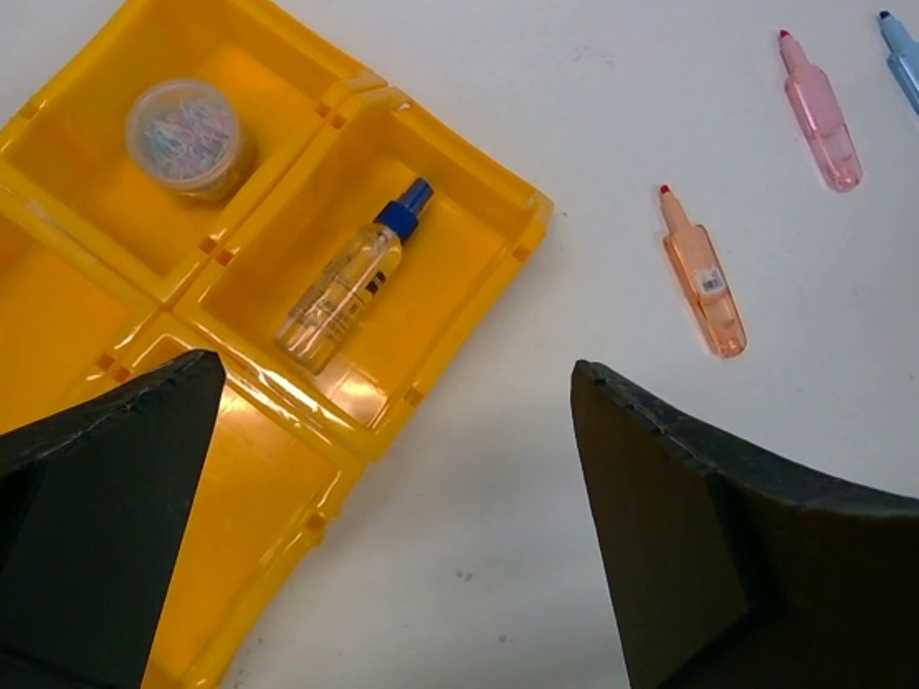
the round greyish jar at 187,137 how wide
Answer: 0.062 meters, roughly.
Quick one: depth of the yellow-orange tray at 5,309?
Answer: Its depth is about 0.364 meters.
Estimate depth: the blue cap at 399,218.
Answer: The camera is 0.373 meters from the blue cap at 399,218.
